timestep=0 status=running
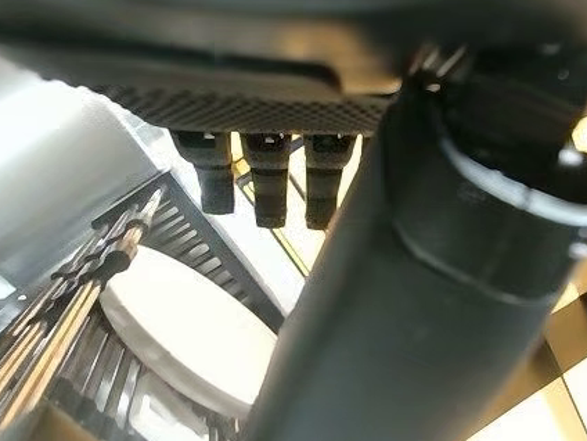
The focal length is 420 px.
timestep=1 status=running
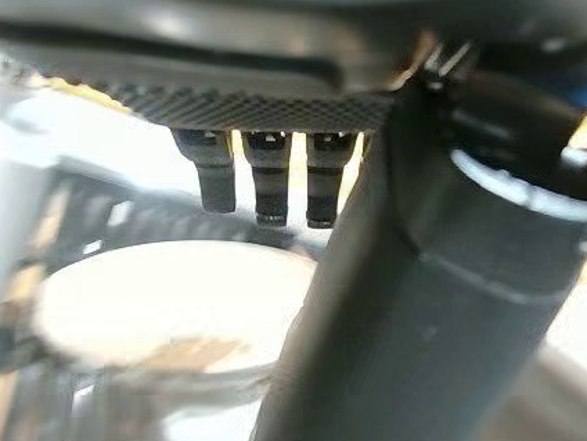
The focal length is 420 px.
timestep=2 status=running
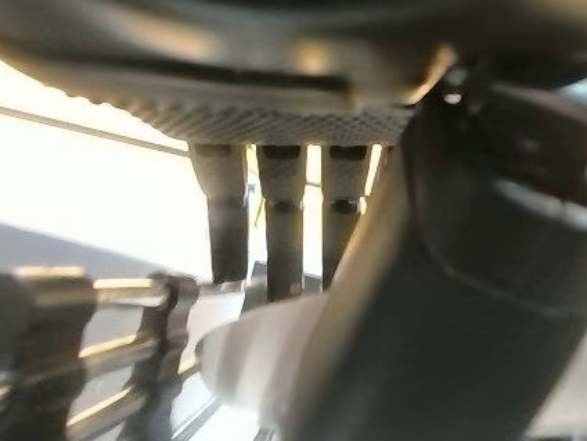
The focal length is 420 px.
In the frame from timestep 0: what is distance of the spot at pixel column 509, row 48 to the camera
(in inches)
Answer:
1.9 inches
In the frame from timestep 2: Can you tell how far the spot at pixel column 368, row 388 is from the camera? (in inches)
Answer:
2.6 inches
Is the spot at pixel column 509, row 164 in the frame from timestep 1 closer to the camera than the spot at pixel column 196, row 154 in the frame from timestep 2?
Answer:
yes
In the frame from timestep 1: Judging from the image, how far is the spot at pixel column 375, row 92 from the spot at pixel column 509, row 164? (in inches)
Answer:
0.9 inches
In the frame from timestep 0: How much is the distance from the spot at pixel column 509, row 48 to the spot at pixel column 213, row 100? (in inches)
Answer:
1.8 inches
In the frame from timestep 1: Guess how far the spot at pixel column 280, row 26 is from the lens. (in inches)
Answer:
2.1 inches
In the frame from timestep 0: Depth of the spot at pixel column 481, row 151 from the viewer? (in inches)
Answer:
2.1 inches
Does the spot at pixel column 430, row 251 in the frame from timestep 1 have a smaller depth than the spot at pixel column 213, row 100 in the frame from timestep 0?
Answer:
yes
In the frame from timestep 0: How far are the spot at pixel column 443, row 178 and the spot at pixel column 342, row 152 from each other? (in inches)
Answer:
3.2 inches
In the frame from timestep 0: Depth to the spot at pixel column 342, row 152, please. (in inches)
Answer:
5.0 inches
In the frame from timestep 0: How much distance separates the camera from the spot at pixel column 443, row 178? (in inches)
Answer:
1.9 inches
